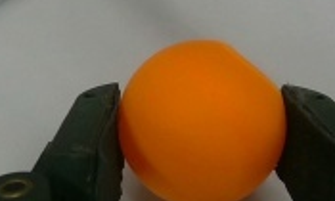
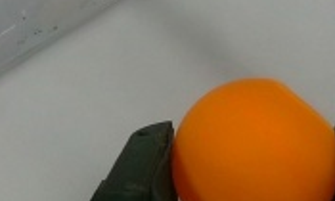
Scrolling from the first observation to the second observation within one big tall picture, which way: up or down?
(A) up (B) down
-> A
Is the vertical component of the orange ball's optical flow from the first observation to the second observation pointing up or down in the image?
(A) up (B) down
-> B
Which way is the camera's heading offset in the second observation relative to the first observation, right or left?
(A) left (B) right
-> A
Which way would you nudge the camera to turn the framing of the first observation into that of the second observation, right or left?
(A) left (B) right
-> A
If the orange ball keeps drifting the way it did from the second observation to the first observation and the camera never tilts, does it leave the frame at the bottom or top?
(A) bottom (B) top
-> B
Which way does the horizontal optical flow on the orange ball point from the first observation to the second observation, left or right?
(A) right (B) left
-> A
